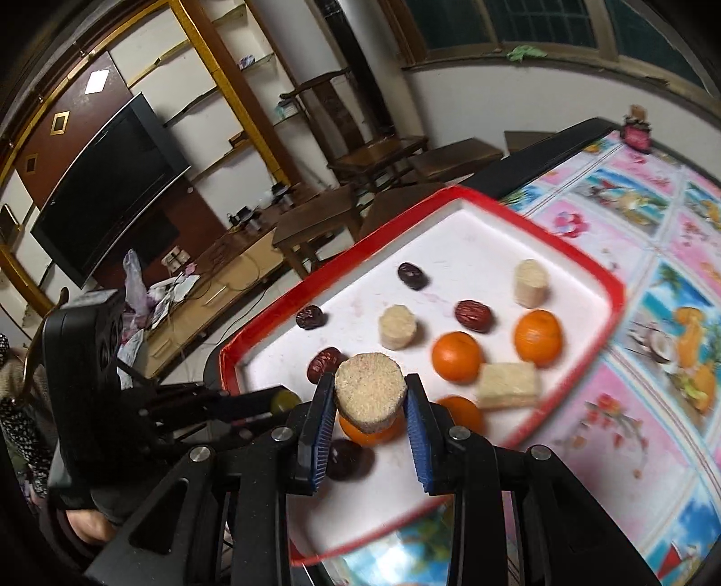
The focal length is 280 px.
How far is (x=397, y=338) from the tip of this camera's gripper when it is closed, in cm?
6.8

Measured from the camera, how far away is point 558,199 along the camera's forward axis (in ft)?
0.832

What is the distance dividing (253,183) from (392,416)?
1.989m

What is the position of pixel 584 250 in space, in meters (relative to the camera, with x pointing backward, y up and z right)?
(-0.203, 0.057, 0.208)

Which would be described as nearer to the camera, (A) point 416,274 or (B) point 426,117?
(A) point 416,274

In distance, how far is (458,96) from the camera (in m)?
1.260

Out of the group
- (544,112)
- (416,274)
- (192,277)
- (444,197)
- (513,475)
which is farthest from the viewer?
(192,277)

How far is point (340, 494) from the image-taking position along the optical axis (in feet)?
0.514

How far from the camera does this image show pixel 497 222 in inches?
9.47

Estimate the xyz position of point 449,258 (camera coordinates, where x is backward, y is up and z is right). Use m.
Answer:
(-0.245, 0.048, 0.075)

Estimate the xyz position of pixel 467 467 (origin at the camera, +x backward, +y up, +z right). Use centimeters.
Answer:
(-6.5, -4.4, 2.8)

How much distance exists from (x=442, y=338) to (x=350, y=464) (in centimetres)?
9.8

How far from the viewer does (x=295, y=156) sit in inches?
66.12

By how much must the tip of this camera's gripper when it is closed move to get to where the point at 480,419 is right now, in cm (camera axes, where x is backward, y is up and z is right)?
(-1.1, -2.6, 6.3)

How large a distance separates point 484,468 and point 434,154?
1278 mm

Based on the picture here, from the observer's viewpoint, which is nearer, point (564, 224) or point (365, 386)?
point (365, 386)

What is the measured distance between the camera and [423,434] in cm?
8.2

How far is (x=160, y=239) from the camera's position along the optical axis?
4.928 feet

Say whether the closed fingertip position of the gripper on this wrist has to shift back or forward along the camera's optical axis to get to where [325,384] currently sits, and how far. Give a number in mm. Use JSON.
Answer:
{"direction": "back", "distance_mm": 19}

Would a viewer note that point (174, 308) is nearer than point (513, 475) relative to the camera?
No

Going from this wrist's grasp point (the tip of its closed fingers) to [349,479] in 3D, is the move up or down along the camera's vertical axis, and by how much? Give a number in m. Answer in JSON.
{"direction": "down", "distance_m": 0.077}

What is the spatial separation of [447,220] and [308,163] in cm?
182.2

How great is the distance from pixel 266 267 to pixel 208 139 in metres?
0.995

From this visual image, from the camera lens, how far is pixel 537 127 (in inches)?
39.40

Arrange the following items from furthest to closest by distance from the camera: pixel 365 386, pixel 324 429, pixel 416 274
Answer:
pixel 416 274, pixel 365 386, pixel 324 429

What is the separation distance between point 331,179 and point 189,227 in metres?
1.099

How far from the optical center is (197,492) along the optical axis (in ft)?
0.163
